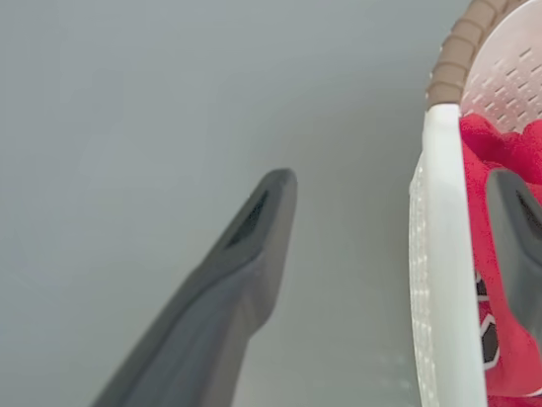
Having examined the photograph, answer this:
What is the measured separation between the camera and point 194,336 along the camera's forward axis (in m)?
0.074

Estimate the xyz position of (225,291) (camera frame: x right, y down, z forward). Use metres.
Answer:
(-0.007, 0.014, 0.080)

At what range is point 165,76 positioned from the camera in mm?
304

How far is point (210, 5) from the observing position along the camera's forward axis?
30.1 centimetres

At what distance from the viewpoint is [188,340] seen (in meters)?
0.074

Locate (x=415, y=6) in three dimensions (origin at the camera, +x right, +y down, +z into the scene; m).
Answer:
(0.089, -0.125, 0.285)

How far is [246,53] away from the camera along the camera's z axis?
301mm

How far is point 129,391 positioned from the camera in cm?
6.9

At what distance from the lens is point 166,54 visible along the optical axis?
30.3 cm

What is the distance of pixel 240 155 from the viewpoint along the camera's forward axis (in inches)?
11.88

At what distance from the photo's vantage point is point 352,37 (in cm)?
29.0
